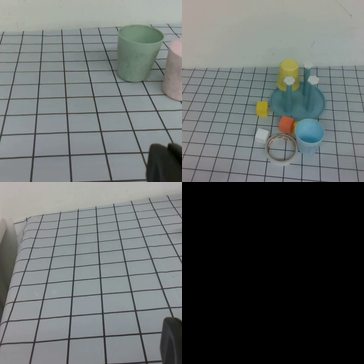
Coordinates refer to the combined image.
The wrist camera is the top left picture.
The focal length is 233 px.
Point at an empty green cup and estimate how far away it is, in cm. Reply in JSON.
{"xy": [138, 52], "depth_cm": 35.8}
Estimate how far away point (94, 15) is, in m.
0.53
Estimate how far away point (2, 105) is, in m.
0.35
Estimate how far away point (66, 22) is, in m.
0.53
